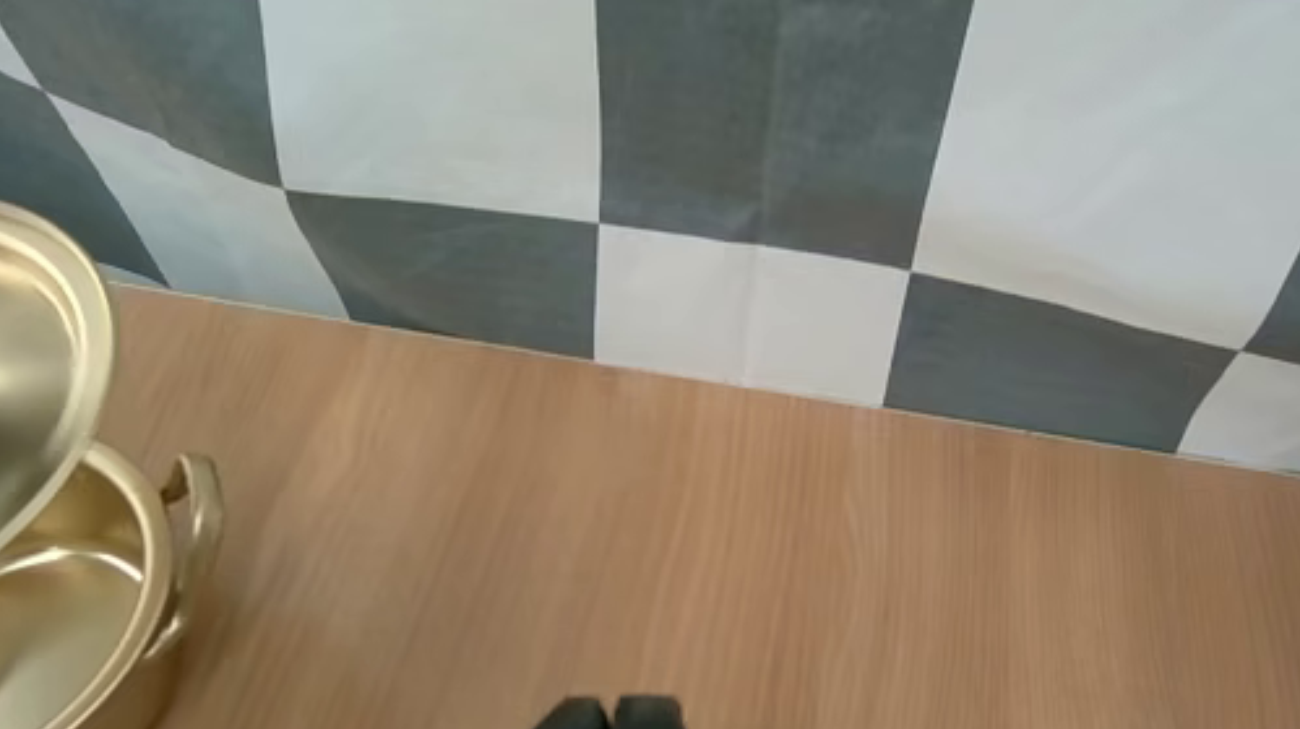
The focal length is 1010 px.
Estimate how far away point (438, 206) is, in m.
0.504
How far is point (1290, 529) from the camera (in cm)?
50.3
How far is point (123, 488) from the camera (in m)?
0.401
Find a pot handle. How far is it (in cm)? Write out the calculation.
Position in the image: (194, 482)
Opposite edges: (178, 642), (198, 456)
Span in pixels = sqrt((198 - 178)**2 + (642 - 456)**2) = 187 px
Real span ~ 7.6 cm
Distance from the camera = focal length * real span / span in pixels = 1010 * 7.6 / 187 = 41.0 cm
